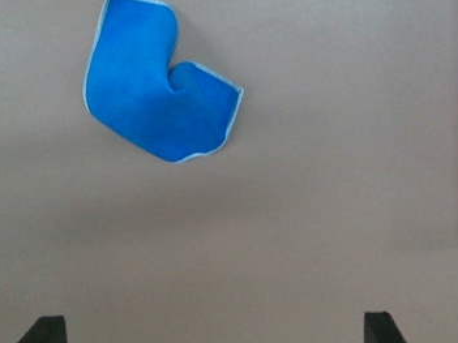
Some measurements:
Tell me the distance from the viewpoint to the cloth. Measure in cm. 53.6 centimetres
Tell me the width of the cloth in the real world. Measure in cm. 18.5 centimetres
